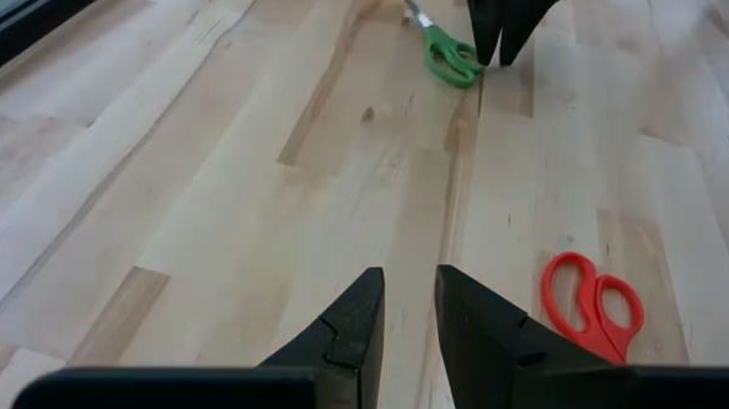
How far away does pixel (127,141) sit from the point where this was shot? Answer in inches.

10.9

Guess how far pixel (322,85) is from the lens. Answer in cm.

32.8

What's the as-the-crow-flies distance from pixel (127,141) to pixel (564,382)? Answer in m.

0.304

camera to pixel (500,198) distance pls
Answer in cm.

27.1

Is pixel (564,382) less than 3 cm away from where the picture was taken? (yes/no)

no

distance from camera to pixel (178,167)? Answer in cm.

26.7

